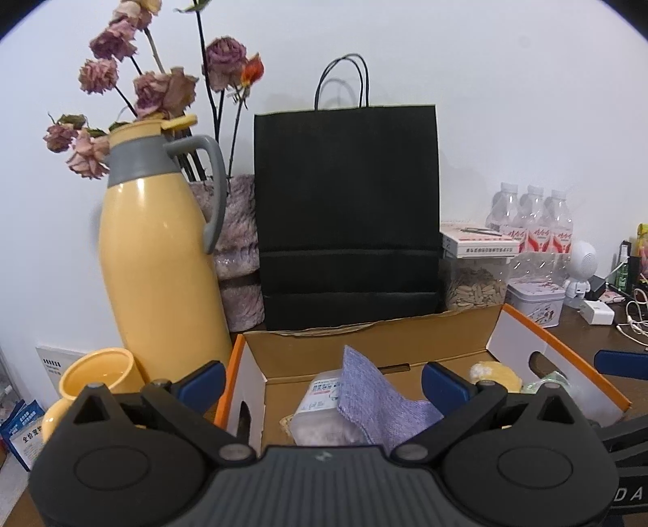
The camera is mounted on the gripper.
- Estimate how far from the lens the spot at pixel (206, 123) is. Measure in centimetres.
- Maybe 44.0cm.
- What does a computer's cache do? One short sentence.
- It keeps frequently used data close at hand so it can be accessed faster.
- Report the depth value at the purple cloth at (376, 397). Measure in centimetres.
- 23.4cm from the camera.
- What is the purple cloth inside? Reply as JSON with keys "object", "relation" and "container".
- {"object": "purple cloth", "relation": "in", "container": "open cardboard box"}
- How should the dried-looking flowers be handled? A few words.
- Gently, by the stems.
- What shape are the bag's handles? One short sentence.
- The bag's handles are thin, curved loops.
